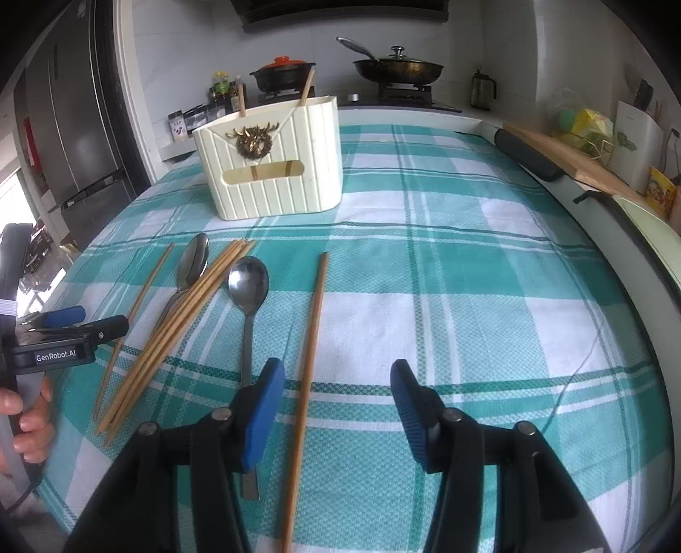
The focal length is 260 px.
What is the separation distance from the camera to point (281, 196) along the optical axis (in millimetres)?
278

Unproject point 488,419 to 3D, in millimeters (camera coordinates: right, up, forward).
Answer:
(91, -75, 124)

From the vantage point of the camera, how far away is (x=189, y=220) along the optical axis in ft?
1.066

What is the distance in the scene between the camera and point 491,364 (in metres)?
0.147

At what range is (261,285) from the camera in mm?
200

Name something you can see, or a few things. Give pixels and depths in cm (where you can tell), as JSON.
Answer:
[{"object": "dark roll", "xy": [528, 157], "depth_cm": 33.3}, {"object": "cream utensil holder", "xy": [272, 161], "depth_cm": 24.5}, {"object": "cutting board", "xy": [566, 161]}, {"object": "black pot", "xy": [282, 72], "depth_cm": 65.4}, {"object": "lidded pan", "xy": [398, 68]}]

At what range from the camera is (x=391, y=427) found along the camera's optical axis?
0.431 feet

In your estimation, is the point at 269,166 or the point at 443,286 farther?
the point at 269,166

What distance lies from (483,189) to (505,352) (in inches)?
10.85

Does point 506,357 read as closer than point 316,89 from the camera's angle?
Yes

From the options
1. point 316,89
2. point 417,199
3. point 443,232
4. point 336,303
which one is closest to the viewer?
point 336,303

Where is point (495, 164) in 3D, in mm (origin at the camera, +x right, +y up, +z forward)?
(313, 255, 397)

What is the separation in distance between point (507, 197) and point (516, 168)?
19.0 cm

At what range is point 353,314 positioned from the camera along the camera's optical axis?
0.619ft

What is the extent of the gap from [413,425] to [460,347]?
100mm

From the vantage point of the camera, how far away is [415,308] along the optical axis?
187mm

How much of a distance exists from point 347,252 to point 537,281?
0.608ft

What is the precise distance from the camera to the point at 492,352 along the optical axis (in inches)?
6.00
